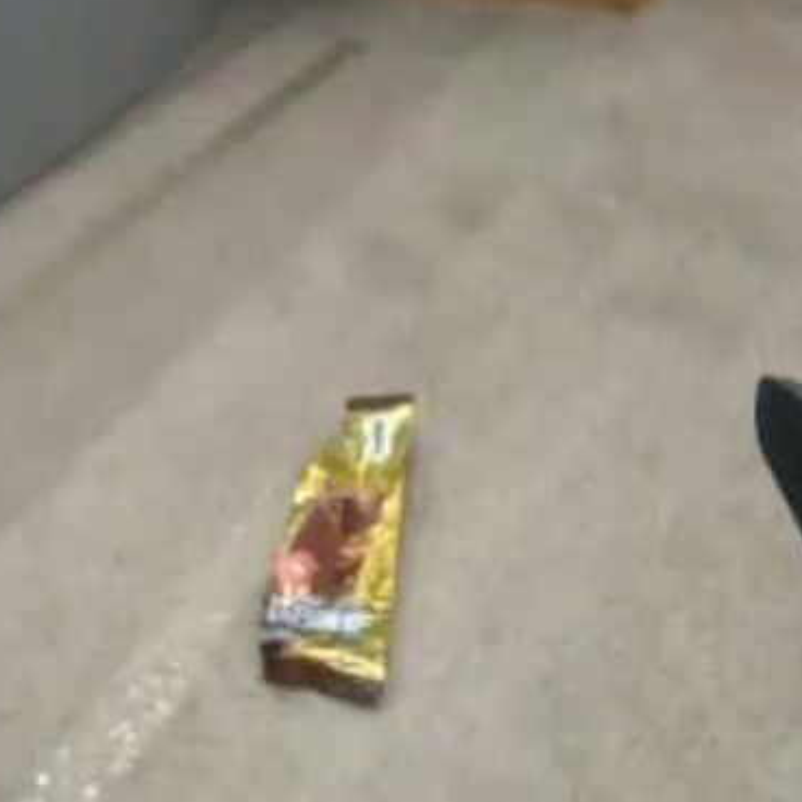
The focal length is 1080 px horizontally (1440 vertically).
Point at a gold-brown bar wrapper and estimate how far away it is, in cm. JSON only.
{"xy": [338, 556], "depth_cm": 64.1}
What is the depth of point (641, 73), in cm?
123.4
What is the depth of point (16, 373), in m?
0.864
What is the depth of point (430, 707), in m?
0.572
